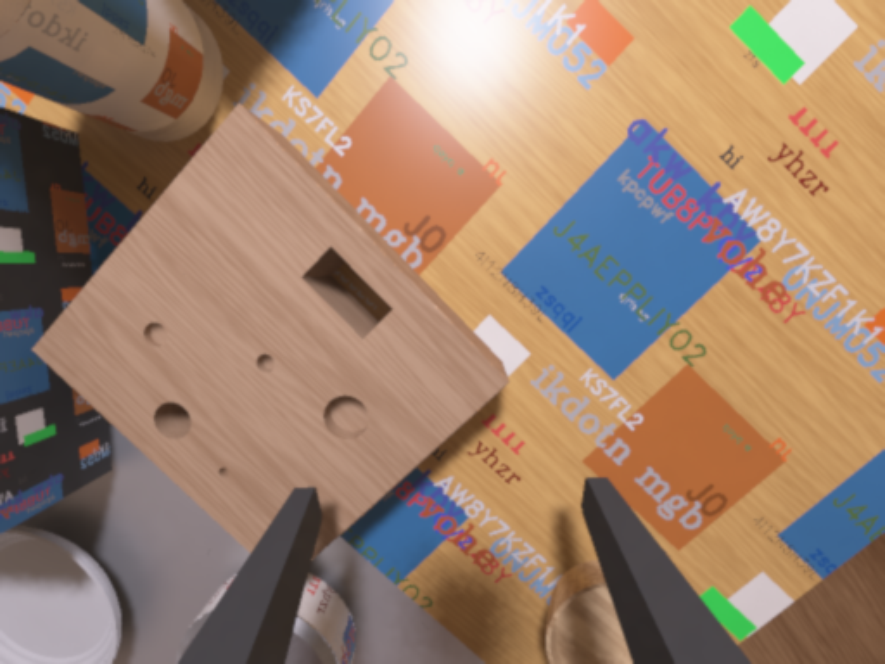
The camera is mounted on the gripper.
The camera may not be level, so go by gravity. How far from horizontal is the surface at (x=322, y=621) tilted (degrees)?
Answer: 90°
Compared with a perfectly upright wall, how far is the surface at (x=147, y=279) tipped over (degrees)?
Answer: 90°
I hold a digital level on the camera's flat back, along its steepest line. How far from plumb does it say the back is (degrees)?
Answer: 81°
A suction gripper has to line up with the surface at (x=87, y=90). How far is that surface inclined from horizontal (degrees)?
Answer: 90°
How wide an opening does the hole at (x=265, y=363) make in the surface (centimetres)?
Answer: 0.8 cm
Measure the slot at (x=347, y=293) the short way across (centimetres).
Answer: 1.8 cm
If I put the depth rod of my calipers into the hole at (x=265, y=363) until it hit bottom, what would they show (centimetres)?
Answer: 0.5 cm
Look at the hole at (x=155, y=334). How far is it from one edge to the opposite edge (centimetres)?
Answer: 1.0 cm
